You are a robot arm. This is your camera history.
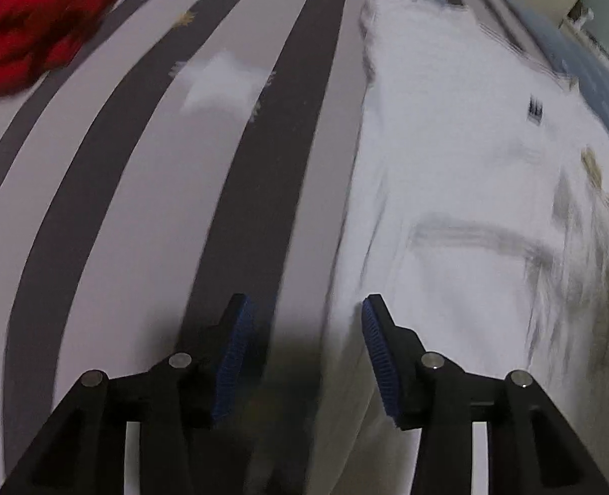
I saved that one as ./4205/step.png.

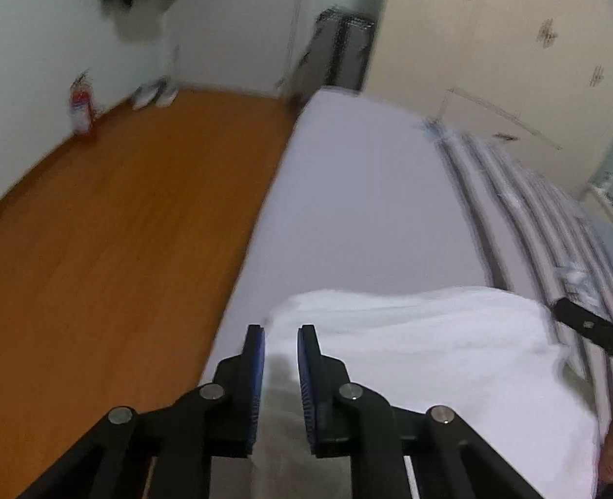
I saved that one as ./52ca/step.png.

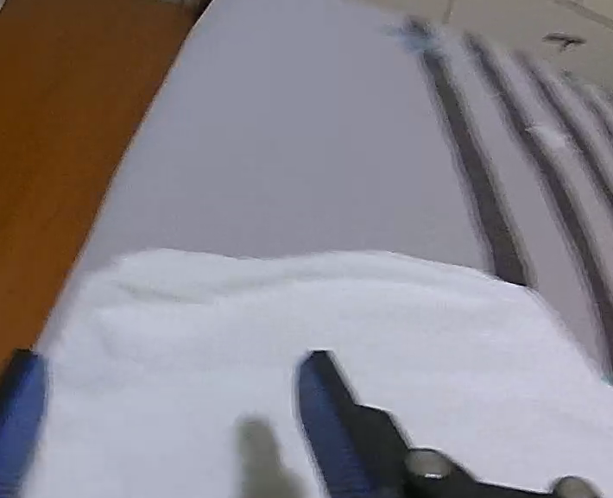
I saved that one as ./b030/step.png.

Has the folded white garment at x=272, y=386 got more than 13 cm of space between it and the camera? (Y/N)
Y

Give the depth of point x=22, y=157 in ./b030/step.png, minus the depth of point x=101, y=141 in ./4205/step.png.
100.8 cm

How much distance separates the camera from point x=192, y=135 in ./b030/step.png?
40.4 cm

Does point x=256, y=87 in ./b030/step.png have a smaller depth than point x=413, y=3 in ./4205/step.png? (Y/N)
N

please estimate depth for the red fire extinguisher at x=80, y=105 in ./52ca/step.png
111.5 cm

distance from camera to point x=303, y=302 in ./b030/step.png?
21.2 cm

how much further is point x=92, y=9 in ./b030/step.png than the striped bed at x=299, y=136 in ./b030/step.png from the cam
144.5 cm

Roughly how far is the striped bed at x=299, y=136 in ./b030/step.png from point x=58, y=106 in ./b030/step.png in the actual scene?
117.2 cm

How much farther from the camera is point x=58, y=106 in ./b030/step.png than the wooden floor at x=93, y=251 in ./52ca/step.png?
46.0 cm

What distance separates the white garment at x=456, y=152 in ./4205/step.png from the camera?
18.9 cm

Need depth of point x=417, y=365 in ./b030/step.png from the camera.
20.4 cm

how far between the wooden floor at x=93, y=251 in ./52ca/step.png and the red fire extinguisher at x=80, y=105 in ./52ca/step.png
91.2 cm

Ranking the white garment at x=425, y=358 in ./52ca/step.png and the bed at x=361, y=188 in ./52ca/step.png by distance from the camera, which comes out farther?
the bed

